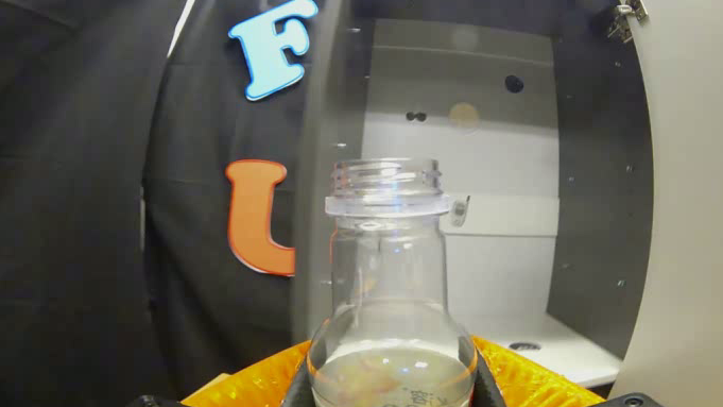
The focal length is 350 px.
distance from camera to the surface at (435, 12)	49.6 cm.
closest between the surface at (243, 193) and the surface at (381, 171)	The surface at (381, 171).
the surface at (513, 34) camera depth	53.6 cm.
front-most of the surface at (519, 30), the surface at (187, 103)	The surface at (519, 30).
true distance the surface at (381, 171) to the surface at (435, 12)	55.5 cm.
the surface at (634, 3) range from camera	23.4 cm.
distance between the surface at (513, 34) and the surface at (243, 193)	71.1 cm.
